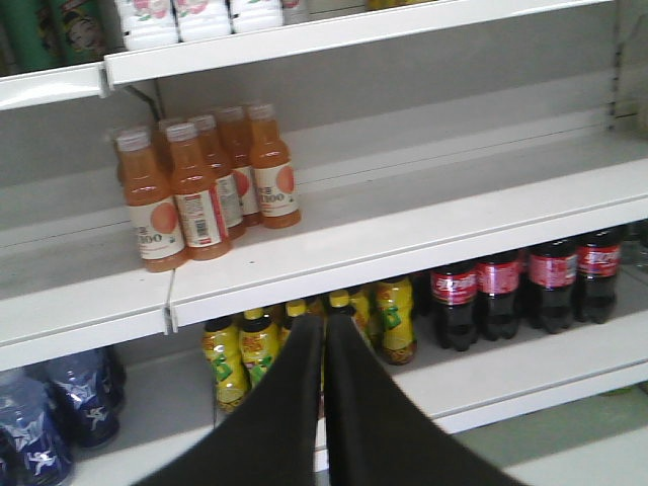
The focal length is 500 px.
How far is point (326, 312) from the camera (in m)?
0.79
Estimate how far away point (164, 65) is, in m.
0.53
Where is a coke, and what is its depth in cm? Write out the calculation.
Position in the image: (599, 247)
Edge pixels: (579, 271), (616, 275)
Apparent size = sqrt((616 - 579)**2 + (275 - 271)**2) = 37 px
Real size ~ 7.1 cm
Distance from the camera = focal length * real size / apparent size = 500 * 7.1 / 37 = 95.9 cm
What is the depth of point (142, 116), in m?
0.88
